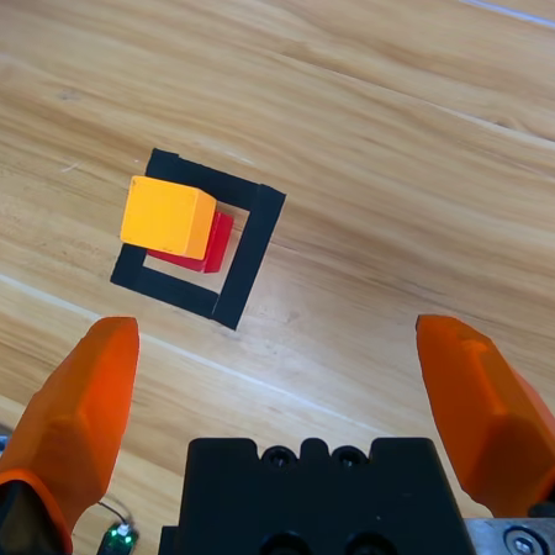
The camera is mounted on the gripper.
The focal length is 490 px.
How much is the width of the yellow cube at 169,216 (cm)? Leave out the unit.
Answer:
4.9
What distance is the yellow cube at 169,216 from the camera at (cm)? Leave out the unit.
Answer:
26.7
